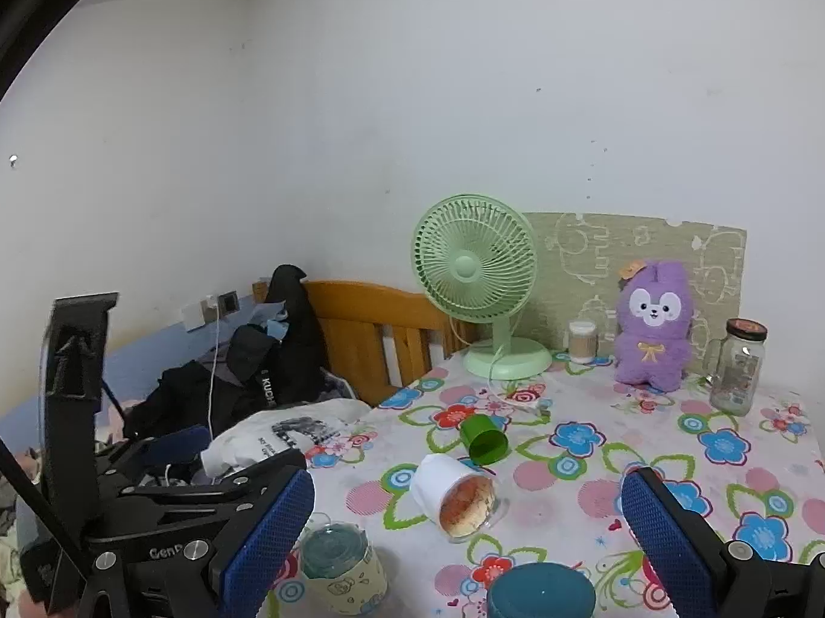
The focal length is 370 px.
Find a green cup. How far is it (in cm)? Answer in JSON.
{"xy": [484, 441], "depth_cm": 47.7}
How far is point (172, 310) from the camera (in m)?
1.042
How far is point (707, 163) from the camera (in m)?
0.481
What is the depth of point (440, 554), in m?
0.335
